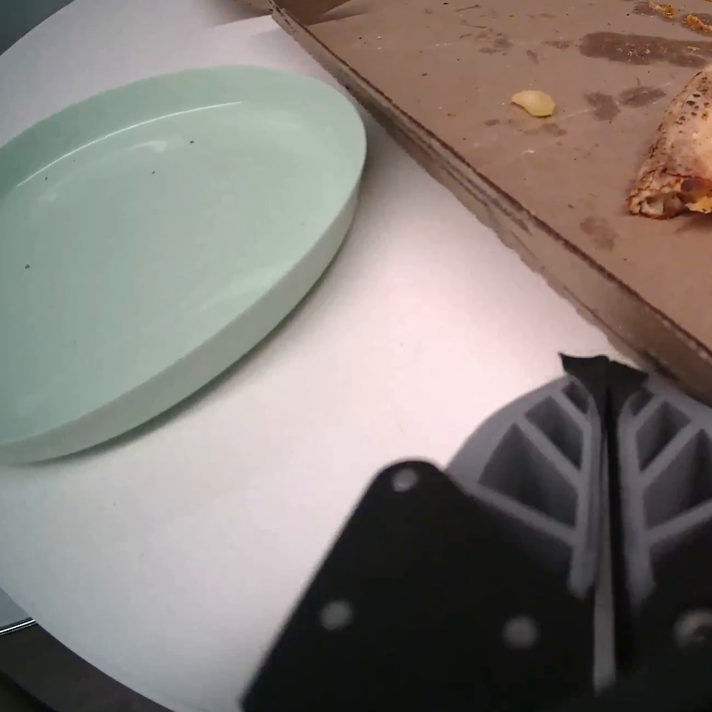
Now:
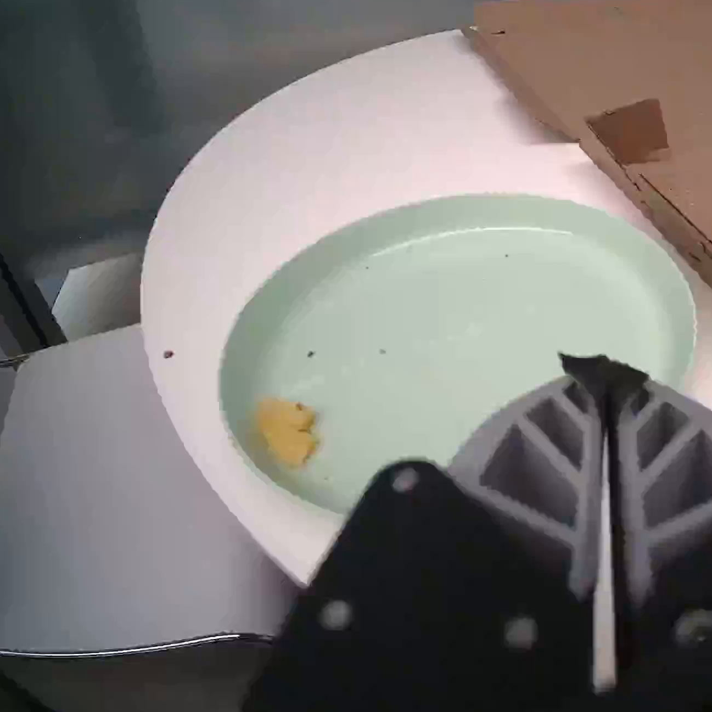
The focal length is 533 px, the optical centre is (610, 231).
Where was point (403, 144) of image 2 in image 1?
[139, 46]
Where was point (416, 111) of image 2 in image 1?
[168, 10]
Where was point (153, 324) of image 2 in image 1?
out of view
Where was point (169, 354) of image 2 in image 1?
out of view
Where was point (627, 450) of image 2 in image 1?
on the gripper
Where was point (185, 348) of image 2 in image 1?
out of view
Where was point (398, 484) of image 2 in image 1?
on the gripper
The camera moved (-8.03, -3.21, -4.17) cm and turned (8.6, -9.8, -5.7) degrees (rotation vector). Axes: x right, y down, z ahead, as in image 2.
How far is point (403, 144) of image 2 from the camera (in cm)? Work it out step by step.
Same point in image 1: (139, 46)
Lens distortion: too large to triangulate
Estimated depth ≈ 39.8 cm
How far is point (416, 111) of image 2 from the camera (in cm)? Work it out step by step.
Same point in image 1: (168, 10)
Lens distortion: too large to triangulate
Estimated depth ≈ 45.7 cm
